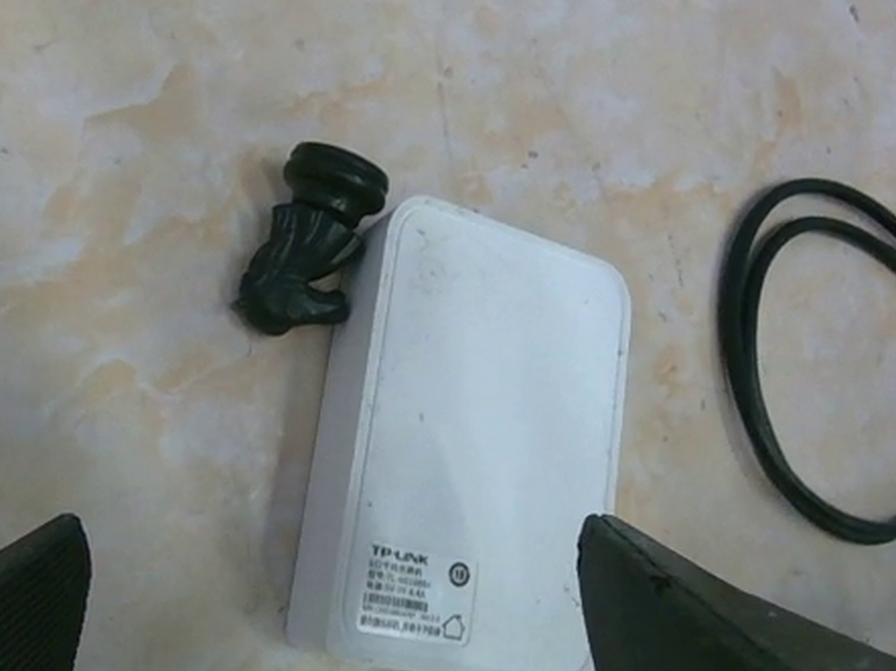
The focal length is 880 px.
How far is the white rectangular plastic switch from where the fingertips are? The fingertips are 5.9cm from the white rectangular plastic switch.
